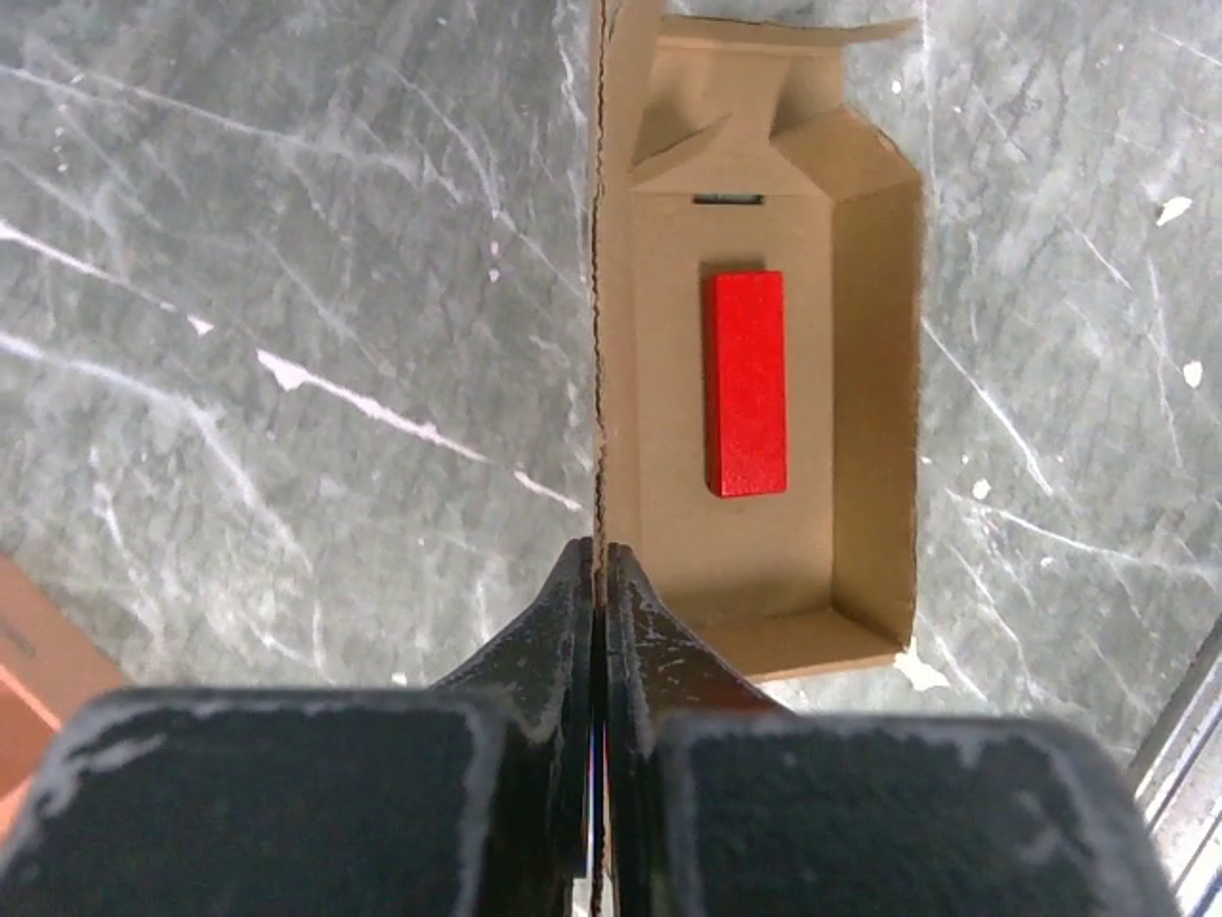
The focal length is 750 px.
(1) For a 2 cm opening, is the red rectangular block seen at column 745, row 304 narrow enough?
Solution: no
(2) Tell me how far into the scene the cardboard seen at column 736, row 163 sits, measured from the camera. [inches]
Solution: 11.6 in
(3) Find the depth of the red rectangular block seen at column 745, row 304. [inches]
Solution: 11.4 in
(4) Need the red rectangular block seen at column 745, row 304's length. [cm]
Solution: 8.7 cm
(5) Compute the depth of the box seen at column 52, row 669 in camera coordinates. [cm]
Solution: 28.2 cm
